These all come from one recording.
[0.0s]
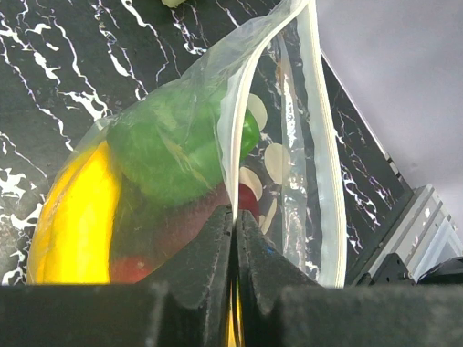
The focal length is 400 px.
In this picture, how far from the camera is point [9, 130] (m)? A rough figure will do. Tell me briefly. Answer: Point [9, 130] appears at a camera distance of 0.32 m.
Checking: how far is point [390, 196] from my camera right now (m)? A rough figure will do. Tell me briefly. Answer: The picture puts point [390, 196] at a depth of 0.62 m.
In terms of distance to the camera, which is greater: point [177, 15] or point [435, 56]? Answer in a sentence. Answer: Between point [435, 56] and point [177, 15], the one that lies farther from the camera is point [435, 56].
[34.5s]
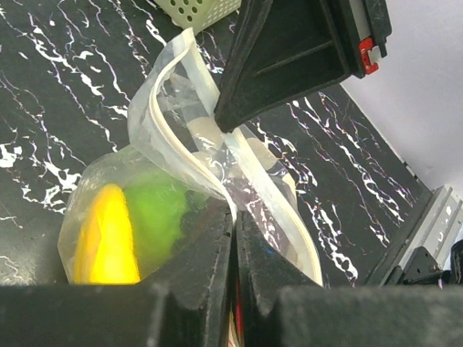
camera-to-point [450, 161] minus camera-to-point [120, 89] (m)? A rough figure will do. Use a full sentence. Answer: The depth of point [450, 161] minus the depth of point [120, 89] comes out to 0.26 m.
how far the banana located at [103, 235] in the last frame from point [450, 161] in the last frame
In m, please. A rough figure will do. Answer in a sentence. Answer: As the crow flies, the banana located at [103, 235] in the last frame to point [450, 161] in the last frame is 0.65 m.
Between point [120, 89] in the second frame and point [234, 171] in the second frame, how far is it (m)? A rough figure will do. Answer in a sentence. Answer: In the real scene, point [234, 171] in the second frame and point [120, 89] in the second frame are separated by 0.26 m, point to point.
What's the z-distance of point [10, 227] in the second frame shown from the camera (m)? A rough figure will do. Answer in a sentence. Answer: The picture puts point [10, 227] in the second frame shown at a depth of 0.31 m.
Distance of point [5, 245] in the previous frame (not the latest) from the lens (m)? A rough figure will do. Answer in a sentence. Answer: From where the picture was taken, point [5, 245] in the previous frame (not the latest) is about 0.30 m away.
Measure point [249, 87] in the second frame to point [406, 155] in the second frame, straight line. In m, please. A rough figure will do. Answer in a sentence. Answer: Point [249, 87] in the second frame and point [406, 155] in the second frame sit about 0.57 m from each other.
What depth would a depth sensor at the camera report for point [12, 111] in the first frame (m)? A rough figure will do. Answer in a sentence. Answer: In camera coordinates, point [12, 111] in the first frame has a depth of 0.33 m.
